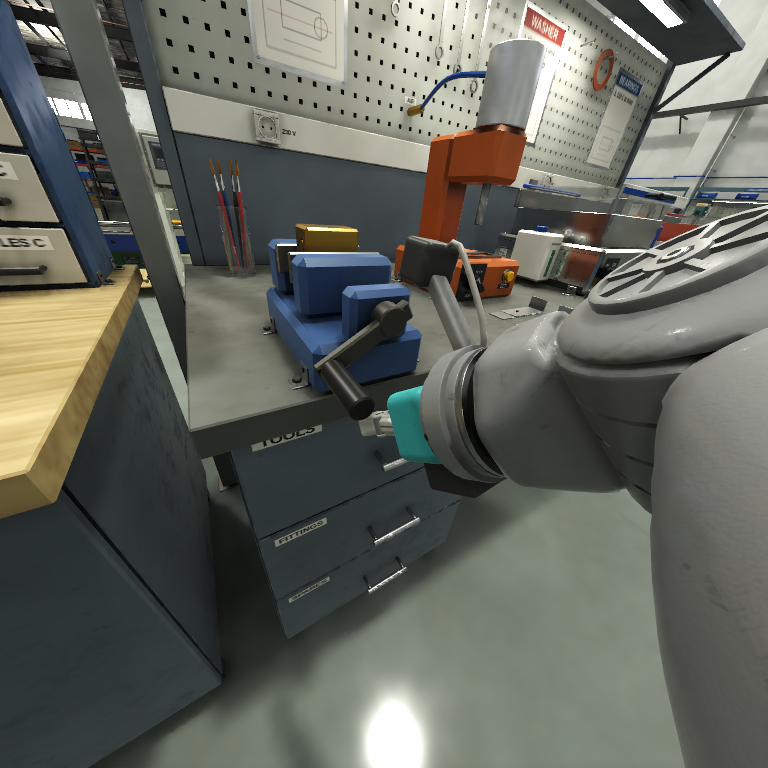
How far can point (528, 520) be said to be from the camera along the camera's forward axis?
1144mm

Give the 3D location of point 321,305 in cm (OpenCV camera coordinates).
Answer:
(-7.3, -9.2, 32.8)

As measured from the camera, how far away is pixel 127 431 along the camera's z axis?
0.46 m

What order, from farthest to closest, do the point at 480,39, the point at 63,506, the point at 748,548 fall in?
the point at 480,39, the point at 63,506, the point at 748,548

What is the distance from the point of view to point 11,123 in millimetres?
412

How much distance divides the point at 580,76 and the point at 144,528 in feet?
6.26

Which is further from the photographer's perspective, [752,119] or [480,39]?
[752,119]

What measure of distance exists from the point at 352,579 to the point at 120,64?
32993mm

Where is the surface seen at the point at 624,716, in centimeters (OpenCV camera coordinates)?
(60.7, 83.9, 70.9)

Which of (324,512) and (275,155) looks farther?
(275,155)

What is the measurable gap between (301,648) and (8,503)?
2.765 ft

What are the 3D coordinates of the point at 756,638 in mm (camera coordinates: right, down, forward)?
(34, 24, 26)

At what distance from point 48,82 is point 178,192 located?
37.75 m

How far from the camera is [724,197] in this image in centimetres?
625.5

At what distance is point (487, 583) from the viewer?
36.92 inches

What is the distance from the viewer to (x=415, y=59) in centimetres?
79.2

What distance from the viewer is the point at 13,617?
0.30 m

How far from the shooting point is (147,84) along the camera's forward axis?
0.57 metres

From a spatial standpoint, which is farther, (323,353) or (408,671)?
(408,671)

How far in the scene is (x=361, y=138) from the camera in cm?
80.0

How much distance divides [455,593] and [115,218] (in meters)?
8.65

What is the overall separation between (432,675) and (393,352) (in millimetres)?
914

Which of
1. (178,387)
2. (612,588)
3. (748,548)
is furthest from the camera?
(178,387)
